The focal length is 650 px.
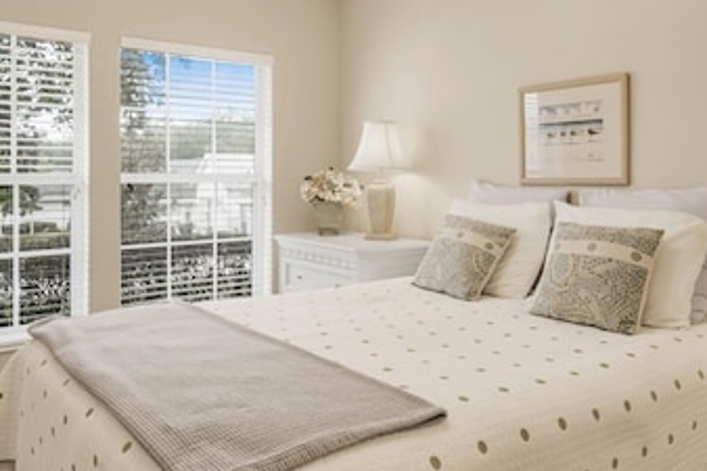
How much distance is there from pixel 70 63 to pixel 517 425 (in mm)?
3106

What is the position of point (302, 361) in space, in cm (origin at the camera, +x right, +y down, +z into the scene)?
(-13, 33, 179)

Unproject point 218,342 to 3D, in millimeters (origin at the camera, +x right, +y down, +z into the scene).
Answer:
(-397, 312, 1990)

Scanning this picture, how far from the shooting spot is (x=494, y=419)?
1444mm

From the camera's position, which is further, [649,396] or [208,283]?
[208,283]

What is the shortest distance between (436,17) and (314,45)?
1033mm

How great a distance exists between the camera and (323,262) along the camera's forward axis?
3.70 meters

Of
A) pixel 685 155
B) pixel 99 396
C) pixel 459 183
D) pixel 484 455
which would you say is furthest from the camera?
pixel 459 183

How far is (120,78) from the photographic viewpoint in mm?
3651

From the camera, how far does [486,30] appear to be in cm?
332

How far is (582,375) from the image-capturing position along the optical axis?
66.8 inches

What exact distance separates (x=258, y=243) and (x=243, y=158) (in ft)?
1.87

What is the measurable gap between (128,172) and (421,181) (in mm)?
1684

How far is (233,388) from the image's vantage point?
1583 mm

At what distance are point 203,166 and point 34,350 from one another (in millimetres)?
2060

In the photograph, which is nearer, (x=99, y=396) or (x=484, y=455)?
(x=484, y=455)

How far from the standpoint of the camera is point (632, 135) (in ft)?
8.83

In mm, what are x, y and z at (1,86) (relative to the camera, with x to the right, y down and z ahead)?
(-1780, -761, 3345)

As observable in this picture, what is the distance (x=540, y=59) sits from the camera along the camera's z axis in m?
3.04

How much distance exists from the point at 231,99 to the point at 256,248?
0.98 meters

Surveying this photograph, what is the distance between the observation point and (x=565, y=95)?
2920 millimetres

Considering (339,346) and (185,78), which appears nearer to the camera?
(339,346)

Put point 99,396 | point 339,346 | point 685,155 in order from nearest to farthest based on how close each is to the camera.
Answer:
1. point 99,396
2. point 339,346
3. point 685,155
